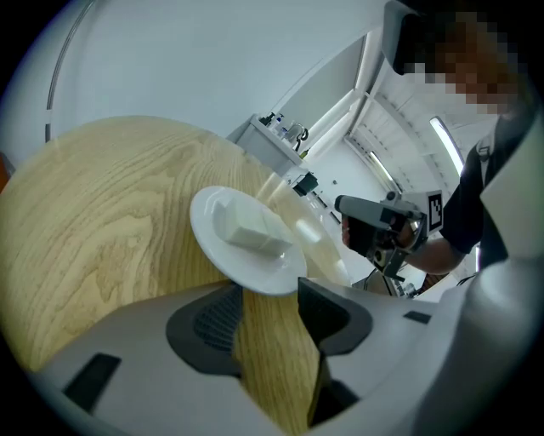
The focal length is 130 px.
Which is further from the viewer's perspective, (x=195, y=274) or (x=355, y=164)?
(x=355, y=164)

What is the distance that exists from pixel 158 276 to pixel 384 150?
487.1cm

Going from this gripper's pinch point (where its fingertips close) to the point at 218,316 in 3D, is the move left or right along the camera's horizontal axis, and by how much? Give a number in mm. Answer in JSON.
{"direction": "left", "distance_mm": 39}

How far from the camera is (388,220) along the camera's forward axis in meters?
0.140

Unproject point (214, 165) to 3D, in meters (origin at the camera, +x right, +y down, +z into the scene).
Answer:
(-0.105, -0.094, 0.212)

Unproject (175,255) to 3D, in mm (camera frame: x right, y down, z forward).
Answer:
(-75, 29, 83)

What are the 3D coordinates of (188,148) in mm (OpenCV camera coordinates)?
(-150, -123, 189)

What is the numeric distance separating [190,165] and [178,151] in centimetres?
4.1

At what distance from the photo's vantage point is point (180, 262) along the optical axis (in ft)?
0.271

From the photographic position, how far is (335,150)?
4246 millimetres

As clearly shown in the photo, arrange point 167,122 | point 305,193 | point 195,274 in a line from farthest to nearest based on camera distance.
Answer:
point 305,193 > point 167,122 > point 195,274

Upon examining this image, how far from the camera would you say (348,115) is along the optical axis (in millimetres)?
2386

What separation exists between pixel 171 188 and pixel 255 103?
2.983 ft

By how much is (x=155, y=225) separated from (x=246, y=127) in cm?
99.0

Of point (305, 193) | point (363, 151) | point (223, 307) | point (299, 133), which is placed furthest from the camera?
point (363, 151)

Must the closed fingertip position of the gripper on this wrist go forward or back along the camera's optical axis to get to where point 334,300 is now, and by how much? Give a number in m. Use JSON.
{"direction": "back", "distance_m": 0.054}

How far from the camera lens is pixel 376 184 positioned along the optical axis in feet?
13.496

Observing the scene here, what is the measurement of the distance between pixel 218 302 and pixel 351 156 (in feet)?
18.323

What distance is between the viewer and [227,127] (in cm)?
70.8

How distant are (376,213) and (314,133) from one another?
2.747 metres

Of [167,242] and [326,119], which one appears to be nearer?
[167,242]

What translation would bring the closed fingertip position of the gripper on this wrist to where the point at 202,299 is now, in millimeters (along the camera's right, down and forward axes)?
(-46, -9, -52)

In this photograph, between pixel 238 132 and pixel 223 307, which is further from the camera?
pixel 238 132

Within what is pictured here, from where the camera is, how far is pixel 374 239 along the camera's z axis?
177mm

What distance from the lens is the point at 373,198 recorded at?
4.291 m

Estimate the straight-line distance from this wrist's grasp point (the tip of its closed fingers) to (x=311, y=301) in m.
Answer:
0.041

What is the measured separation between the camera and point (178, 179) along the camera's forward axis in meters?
0.132
